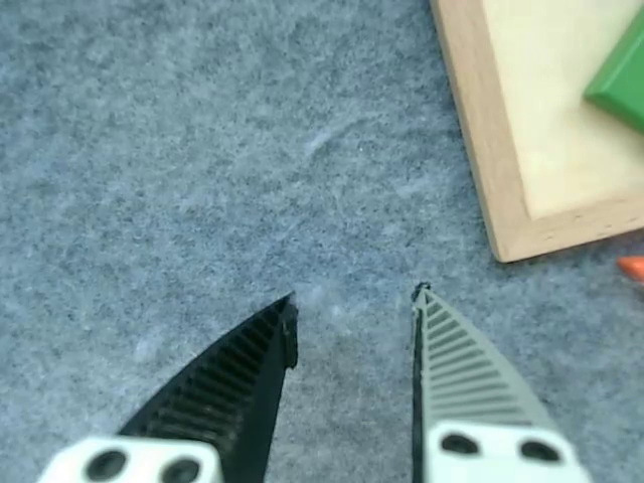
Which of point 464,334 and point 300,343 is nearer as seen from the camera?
point 464,334

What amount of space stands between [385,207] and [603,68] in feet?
0.204

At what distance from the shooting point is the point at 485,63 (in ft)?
0.359

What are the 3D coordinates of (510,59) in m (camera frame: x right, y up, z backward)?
(0.047, 0.046, -0.113)

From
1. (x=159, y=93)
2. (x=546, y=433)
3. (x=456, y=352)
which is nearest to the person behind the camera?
(x=546, y=433)

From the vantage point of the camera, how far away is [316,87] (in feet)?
0.399

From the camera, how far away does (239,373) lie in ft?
0.319

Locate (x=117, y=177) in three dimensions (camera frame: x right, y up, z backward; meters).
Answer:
(-0.059, 0.019, -0.132)

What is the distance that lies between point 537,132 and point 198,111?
90mm

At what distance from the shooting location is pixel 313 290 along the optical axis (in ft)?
0.439

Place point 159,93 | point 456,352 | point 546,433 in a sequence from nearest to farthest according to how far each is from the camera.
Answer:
point 546,433 < point 456,352 < point 159,93

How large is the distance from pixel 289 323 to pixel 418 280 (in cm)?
4.0

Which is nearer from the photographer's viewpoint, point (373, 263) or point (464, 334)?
point (464, 334)

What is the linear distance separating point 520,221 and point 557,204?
12 mm

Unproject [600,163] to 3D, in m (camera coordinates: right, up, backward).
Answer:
(0.071, 0.020, -0.117)

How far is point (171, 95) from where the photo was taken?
0.126 metres

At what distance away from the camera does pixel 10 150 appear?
133mm

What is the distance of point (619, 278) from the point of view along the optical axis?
12.5cm

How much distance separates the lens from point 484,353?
0.094 metres

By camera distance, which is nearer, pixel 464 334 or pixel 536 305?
pixel 464 334

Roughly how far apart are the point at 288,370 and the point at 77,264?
72mm

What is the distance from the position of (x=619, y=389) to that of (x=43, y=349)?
0.177 meters

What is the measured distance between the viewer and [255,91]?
123 millimetres
